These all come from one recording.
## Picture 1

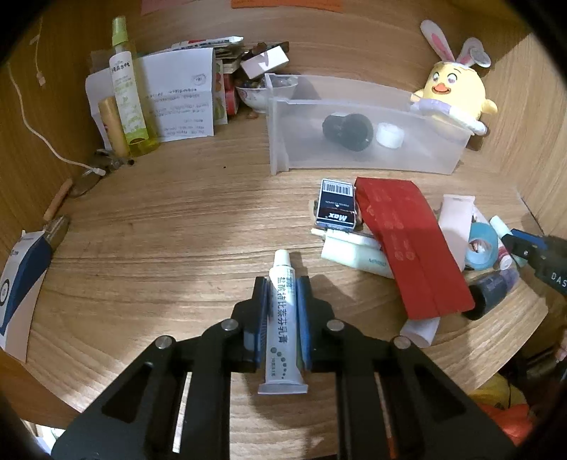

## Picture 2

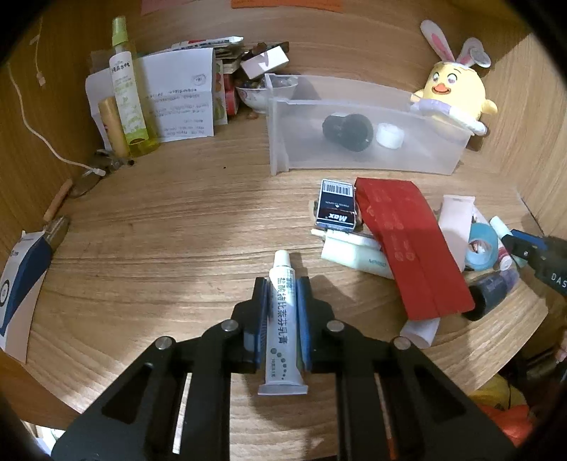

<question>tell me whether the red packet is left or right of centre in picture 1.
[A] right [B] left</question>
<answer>[A] right</answer>
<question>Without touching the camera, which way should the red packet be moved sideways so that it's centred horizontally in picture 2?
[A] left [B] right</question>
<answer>[A] left</answer>
